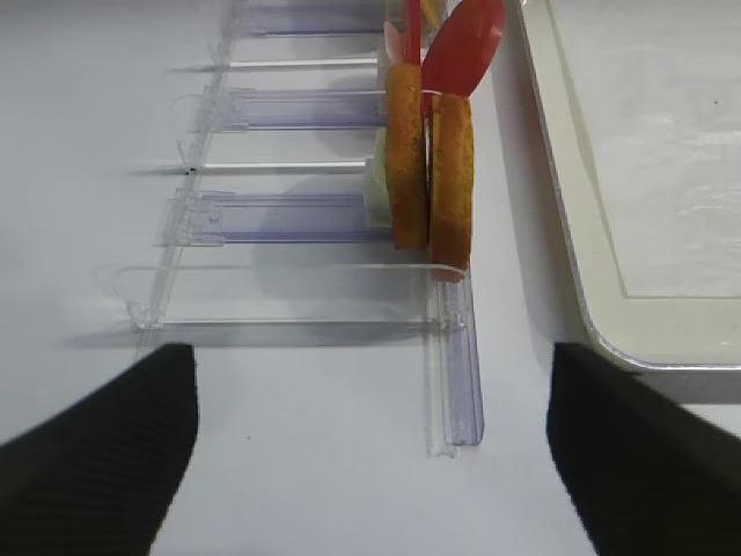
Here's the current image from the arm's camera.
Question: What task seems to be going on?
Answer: Possibly sorting toy food in a rack

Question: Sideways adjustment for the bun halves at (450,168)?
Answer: 3.5 cm to the right.

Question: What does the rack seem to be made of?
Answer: It seems to be made of clear plastic.

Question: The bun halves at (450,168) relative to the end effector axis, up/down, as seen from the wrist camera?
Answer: 1.3 cm up.

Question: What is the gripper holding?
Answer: The gripper doesn't appear to be holding anything.

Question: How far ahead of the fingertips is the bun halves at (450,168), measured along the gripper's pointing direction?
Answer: 14.2 cm.

